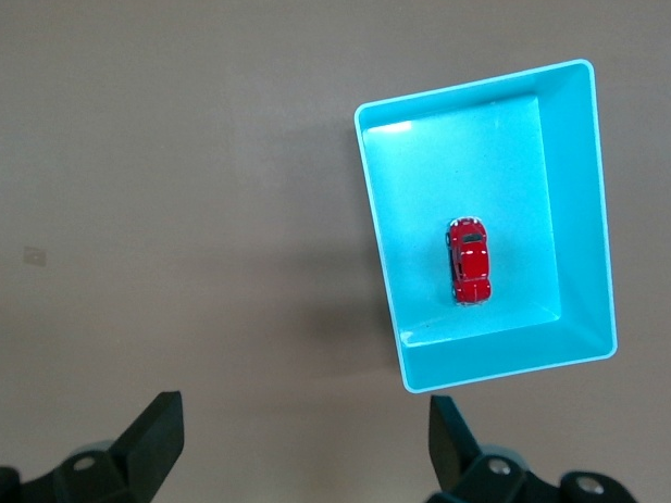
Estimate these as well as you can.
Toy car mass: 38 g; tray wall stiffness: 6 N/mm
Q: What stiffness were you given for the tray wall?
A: 6 N/mm
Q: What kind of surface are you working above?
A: A plain greyish-brown surface
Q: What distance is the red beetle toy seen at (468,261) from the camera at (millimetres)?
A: 511
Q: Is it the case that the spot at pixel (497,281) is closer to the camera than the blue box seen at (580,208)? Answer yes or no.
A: No.
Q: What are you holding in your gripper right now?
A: Nothing
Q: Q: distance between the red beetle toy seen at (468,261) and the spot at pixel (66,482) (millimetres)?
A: 471
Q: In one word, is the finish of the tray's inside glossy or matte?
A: Glossy
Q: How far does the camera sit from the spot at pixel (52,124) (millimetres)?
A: 533
